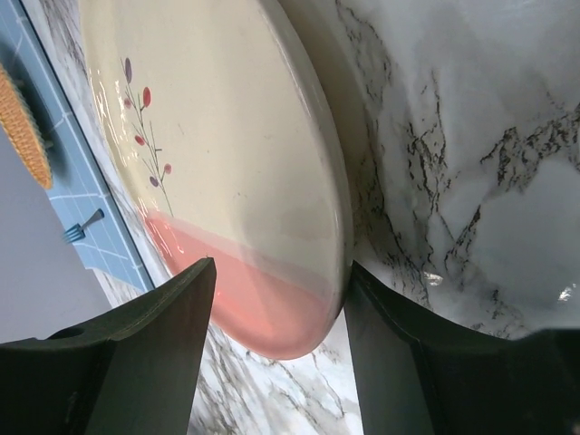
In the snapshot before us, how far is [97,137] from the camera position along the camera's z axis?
32.0 centimetres

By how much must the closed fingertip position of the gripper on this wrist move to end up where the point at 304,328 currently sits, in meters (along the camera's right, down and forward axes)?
(0.012, 0.033, 0.023)

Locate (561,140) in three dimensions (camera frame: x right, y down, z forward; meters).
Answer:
(0.069, -0.021, 0.090)

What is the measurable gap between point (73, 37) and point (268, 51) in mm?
222

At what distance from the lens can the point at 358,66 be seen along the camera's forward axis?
11.9cm

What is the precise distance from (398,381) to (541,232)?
0.067 metres

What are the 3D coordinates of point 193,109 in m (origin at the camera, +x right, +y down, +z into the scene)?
(-0.048, -0.055, 0.173)

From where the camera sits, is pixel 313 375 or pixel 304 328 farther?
pixel 313 375

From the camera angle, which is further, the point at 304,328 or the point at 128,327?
the point at 304,328

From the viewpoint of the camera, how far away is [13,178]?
0.566 m

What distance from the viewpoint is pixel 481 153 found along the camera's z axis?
10.4 cm

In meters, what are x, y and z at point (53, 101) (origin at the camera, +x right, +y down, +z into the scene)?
(-0.242, -0.122, 0.354)

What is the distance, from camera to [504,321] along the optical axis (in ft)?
0.401

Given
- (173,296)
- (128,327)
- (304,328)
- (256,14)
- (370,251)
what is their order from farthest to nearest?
(304,328) > (370,251) > (256,14) > (173,296) > (128,327)

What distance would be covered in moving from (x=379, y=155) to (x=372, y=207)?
2.2cm

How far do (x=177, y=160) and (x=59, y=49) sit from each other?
190 mm

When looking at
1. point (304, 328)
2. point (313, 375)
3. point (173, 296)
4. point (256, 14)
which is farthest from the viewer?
point (313, 375)

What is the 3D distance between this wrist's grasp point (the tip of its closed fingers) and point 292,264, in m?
0.017

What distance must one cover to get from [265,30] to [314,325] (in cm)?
12.4

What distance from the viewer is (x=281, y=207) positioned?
15.7 centimetres

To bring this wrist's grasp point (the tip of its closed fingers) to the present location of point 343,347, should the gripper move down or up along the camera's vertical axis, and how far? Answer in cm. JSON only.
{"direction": "down", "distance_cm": 5.1}

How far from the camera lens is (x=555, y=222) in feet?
0.324

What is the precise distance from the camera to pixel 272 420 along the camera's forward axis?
324mm

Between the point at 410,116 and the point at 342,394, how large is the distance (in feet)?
0.574

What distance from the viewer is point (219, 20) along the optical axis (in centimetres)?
13.6

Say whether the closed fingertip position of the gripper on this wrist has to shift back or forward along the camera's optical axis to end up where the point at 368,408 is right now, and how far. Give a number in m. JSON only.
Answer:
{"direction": "back", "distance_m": 0.049}
